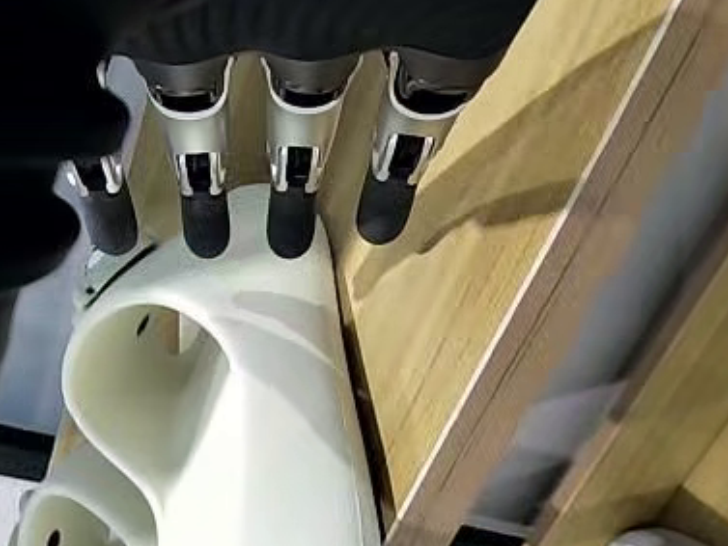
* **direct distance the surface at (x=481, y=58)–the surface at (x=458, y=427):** 6.3 centimetres.
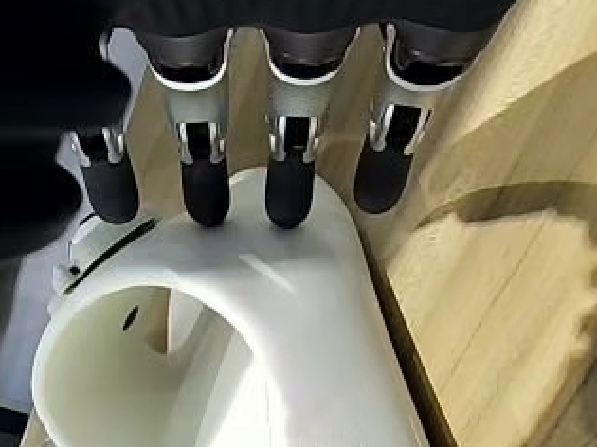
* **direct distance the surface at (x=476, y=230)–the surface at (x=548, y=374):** 3.8 centimetres.
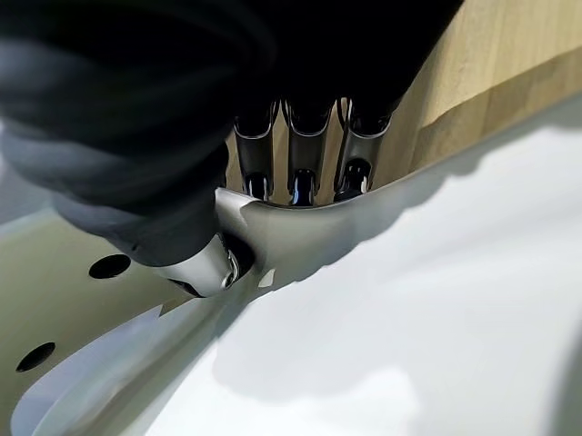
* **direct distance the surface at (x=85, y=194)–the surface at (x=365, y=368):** 8.8 centimetres.
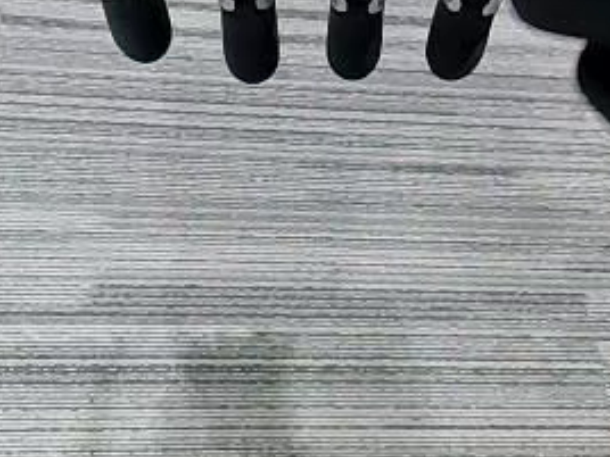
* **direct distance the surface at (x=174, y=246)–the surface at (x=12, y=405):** 17.3 centimetres.
